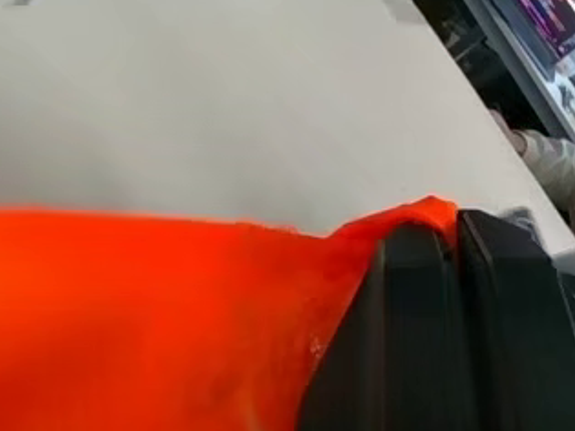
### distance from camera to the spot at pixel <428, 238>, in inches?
3.3 inches.

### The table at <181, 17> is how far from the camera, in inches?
13.3 inches.

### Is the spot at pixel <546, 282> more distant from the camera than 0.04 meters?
Yes.

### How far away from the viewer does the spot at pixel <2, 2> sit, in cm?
25.1 centimeters.

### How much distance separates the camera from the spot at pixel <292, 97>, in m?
0.384 meters.

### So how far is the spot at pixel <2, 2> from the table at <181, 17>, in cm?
10.1 centimeters.

